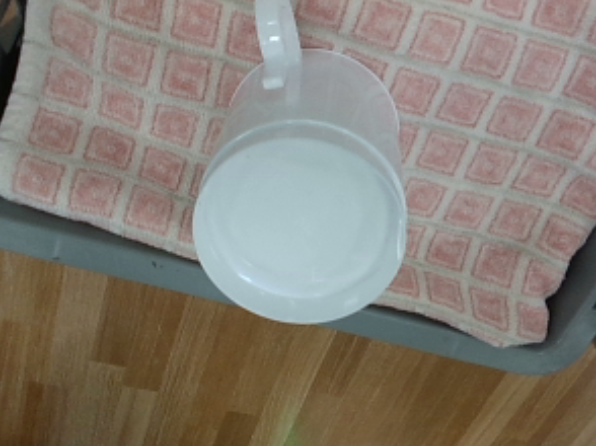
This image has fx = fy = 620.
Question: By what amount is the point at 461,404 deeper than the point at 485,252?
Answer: 0.201 metres.

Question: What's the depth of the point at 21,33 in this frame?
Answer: 0.262 metres.

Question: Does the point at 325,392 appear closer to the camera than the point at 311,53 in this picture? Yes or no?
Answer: No.

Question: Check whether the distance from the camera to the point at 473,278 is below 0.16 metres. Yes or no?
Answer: No.

